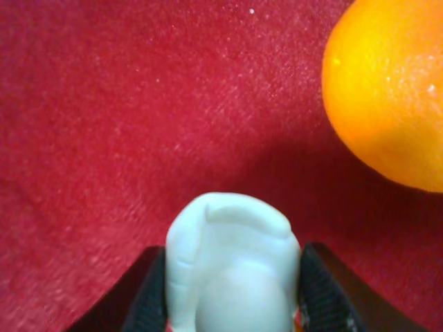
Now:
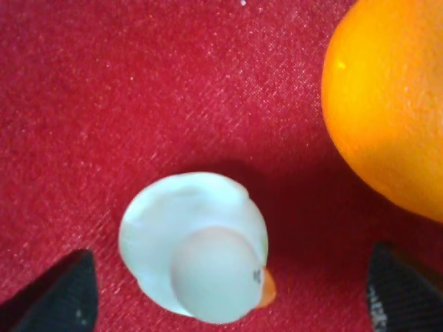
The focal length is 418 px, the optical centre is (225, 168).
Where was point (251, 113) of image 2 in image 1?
[261, 106]
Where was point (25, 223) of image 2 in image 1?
[69, 209]
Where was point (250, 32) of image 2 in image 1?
[259, 36]
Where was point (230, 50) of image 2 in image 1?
[242, 52]
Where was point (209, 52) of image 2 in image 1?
[223, 55]
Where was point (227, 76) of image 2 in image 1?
[239, 75]
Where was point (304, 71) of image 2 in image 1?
[306, 68]
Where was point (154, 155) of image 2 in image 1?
[178, 146]
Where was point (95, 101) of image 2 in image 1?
[126, 101]
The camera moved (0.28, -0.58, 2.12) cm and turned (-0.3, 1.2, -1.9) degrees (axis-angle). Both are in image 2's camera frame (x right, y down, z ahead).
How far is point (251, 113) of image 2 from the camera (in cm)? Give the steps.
Same point in image 1: (261, 106)
Lens distortion: small
With the camera's turn undone = (261, 106) rotated by (0.3, -1.2, 1.9) degrees = (254, 105)
Parallax in y = 105 - 113 = -8 px, too small to triangulate
Estimated depth ≈ 14.6 cm
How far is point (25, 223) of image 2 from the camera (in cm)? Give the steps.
Same point in image 1: (69, 209)
Lens distortion: small
With the camera's turn undone = (69, 209) rotated by (0.3, -1.2, 1.9) degrees = (58, 202)
Parallax in x = 58 - 25 = 33 px
Pixels from centre = 58 - 225 = -167 px
Depth = (focal length * move right - pixels from centre * move ahead) / parallax = (418 * 0.28 - (-167) * 2.12) / 33 = (117.04 - (-354.04)) / 33 = 471.08 / 33 = 14.3 cm
